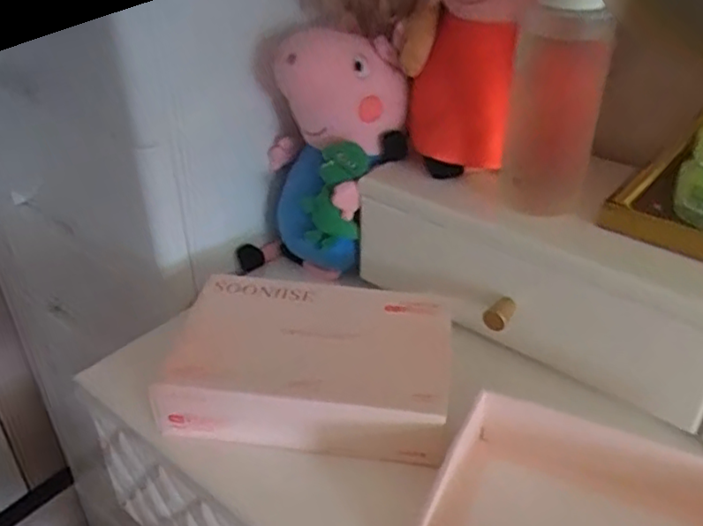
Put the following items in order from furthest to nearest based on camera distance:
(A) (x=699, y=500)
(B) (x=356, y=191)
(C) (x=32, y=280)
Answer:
1. (C) (x=32, y=280)
2. (B) (x=356, y=191)
3. (A) (x=699, y=500)

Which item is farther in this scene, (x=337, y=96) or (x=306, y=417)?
(x=337, y=96)

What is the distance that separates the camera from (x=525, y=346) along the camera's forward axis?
0.523m

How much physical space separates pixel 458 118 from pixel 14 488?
1067 mm

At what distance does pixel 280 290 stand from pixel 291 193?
113 millimetres

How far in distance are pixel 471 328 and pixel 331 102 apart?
213 mm

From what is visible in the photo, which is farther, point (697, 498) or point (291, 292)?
point (291, 292)

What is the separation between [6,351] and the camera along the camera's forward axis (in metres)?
1.079

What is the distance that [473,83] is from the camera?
522 millimetres

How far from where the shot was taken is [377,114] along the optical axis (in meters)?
0.551

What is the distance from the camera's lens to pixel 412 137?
0.561 m

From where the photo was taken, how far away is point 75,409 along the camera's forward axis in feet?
3.536

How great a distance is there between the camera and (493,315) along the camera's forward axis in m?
0.490

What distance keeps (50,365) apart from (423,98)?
0.765 metres

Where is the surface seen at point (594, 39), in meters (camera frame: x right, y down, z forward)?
(0.156, -0.144, 0.428)

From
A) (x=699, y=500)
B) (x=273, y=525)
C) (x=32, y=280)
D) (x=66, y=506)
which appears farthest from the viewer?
(x=66, y=506)

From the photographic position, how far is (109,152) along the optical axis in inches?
24.86

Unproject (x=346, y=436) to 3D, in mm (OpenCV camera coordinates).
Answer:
(-3, 115, 440)

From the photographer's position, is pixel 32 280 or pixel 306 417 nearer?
pixel 306 417

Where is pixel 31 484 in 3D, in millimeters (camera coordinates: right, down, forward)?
(-568, 394, 1181)

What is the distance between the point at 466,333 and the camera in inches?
20.69

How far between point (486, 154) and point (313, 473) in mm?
282

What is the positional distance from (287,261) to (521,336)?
255 millimetres
